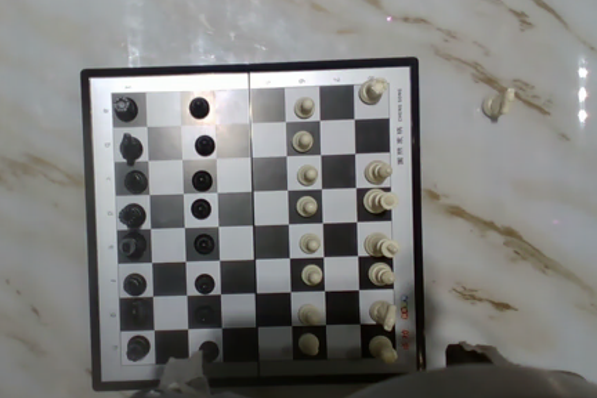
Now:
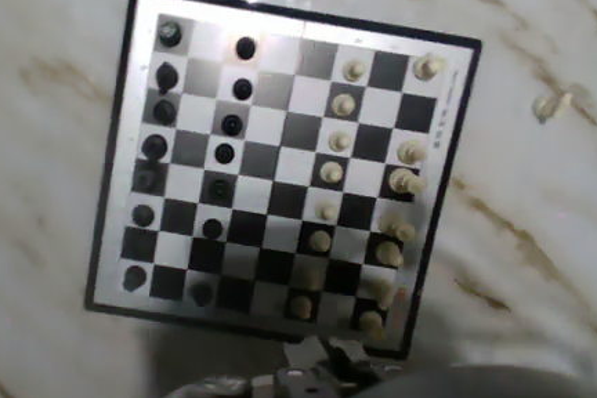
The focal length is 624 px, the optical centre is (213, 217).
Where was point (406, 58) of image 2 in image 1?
[351, 87]
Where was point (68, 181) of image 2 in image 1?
[55, 268]
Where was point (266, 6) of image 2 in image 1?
[209, 67]
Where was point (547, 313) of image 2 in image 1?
[552, 302]
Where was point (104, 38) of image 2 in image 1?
[66, 125]
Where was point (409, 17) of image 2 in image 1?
[345, 51]
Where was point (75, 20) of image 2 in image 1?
[37, 115]
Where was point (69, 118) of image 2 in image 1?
[46, 206]
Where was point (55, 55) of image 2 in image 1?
[24, 151]
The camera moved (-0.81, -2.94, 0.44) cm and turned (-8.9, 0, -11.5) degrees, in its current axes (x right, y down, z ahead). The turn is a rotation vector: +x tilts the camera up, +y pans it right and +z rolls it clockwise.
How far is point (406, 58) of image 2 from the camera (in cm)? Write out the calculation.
In image 1: (351, 87)
Lens distortion: small
Without the rotation = (351, 87) rotated by (8.9, 0, 11.5) degrees = (391, 14)
Shift in y = 14 - 58 = -44 px
Pixels from centre = 14 - 217 = -203 px
Depth = (focal length · move down - pixels from centre · move ahead) / shift = (624 · (-2.94) - (-203) · 0.44) / (-44) = (-1834.56 - (-89.32)) / (-44) = -1745.24 / (-44) = 39.7 cm
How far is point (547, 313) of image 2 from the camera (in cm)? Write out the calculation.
In image 1: (552, 302)
Lens distortion: small
Without the rotation = (552, 302) rotated by (8.9, 0, 11.5) degrees = (532, 270)
Shift in y = 270 - 313 = -43 px
Pixels from centre = 270 - 217 = 53 px
Depth = (focal length · move down - pixels from centre · move ahead) / shift = (624 · (-2.94) - 53 · 0.44) / (-43) = (-1834.56 - 23.32) / (-43) = -1857.88 / (-43) = 43.2 cm
